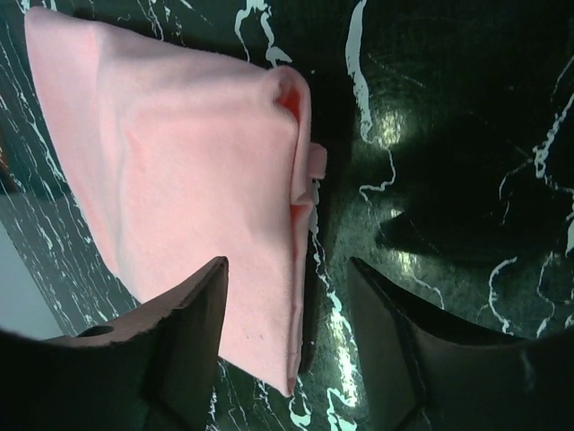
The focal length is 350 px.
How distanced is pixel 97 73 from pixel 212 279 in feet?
0.475

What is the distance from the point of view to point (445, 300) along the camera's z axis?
0.481 ft

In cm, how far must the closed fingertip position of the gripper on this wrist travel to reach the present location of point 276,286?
2.9

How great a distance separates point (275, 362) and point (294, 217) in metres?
0.105

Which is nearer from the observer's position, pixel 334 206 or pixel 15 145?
pixel 334 206

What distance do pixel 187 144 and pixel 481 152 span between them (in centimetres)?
12.0

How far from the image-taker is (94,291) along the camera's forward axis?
0.460 m

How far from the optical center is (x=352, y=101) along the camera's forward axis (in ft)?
0.445

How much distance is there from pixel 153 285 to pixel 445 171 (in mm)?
203

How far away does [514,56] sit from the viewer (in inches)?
3.94

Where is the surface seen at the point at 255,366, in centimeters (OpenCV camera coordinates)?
(-2.3, 9.6, 22.7)

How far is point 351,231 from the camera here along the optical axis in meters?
0.162

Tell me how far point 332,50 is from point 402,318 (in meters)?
0.100

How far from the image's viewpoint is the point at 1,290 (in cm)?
68.5

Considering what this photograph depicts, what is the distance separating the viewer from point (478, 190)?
0.396 ft

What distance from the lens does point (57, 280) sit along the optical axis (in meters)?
0.563

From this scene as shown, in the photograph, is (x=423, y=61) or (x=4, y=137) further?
(x=4, y=137)

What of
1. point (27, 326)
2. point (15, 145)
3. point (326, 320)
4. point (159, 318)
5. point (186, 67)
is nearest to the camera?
point (159, 318)

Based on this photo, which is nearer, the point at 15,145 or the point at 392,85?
the point at 392,85

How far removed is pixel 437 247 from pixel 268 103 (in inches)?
3.35

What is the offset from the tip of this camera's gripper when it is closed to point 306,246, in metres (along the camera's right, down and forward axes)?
(0.009, -0.007, 0.012)

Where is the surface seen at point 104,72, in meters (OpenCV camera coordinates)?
(-0.093, -0.074, 0.175)

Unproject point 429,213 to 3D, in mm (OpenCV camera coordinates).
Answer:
(53, -2, 135)

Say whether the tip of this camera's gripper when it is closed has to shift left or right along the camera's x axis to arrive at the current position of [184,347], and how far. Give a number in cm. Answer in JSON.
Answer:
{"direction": "left", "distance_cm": 2.5}

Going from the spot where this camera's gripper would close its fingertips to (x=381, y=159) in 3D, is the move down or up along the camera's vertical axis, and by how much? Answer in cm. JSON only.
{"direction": "up", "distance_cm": 4.3}

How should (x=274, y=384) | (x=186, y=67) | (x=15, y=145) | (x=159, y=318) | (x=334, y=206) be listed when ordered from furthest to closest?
(x=15, y=145), (x=274, y=384), (x=334, y=206), (x=186, y=67), (x=159, y=318)

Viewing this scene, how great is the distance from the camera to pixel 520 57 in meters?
0.099
